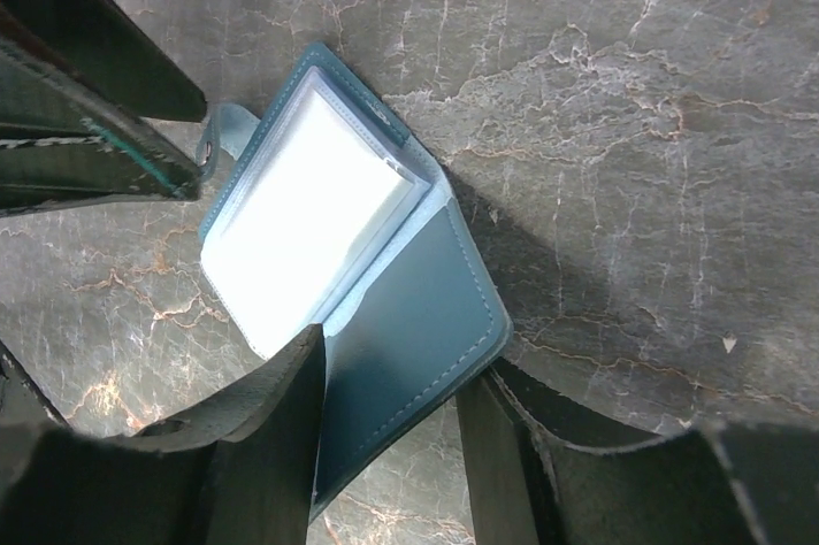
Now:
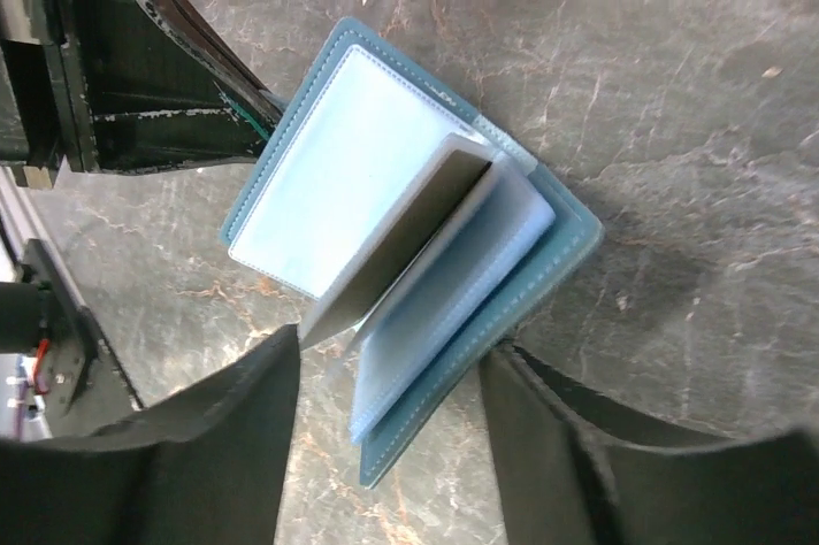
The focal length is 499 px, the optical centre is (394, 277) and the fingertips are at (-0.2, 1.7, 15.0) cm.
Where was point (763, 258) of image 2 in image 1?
[610, 148]
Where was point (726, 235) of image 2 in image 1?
[577, 132]
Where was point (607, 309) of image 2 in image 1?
[482, 225]
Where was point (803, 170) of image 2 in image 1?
[634, 58]
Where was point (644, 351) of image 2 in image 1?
[519, 259]
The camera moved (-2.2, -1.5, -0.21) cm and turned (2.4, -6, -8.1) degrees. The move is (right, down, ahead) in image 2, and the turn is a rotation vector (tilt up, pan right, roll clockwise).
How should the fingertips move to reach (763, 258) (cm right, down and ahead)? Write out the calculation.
Same point in image 1: (610, 148)
Lens distortion: small
Without the rotation = (610, 148) rotated by (-2.4, 6, 8.1) degrees = (688, 200)
Parallax in x = 688 - 763 = -75 px
Pixels from centre = 688 - 394 = 294 px
Depth = (focal length * move right - pixels from centre * move ahead) / parallax = (499 * (-2.2) - 294 * (-0.21)) / (-75) = (-1097.8 - (-61.74)) / (-75) = -1036.06 / (-75) = 13.8 cm
Right of the camera = (x - centre x) * depth / focal length = (763 - 394) * 13.8 / 499 = 10.2 cm
Down from the camera = (y - centre y) * depth / focal length = (258 - 277) * 13.8 / 499 = -0.5 cm
Offset = (right, down, depth) - fingertips = (10.2, -0.5, 13.8) - (-0.2, 1.7, 15.0) = (10.4, -2.2, -1.2) cm
Between the fingers? no
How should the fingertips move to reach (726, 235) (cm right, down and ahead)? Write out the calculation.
Same point in image 1: (577, 132)
Lens distortion: small
Without the rotation = (577, 132) rotated by (-2.4, 6, 8.1) degrees = (655, 180)
Parallax in x = 655 - 726 = -71 px
Pixels from centre = 655 - 394 = 261 px
Depth = (focal length * move right - pixels from centre * move ahead) / parallax = (499 * (-2.2) - 261 * (-0.21)) / (-71) = (-1097.8 - (-54.81)) / (-71) = -1042.99 / (-71) = 14.7 cm
Right of the camera: about 9.9 cm
Down from the camera: about -1.3 cm
Offset = (right, down, depth) - fingertips = (9.9, -1.3, 14.7) - (-0.2, 1.7, 15.0) = (10.1, -3.0, -0.3) cm
Between the fingers? no
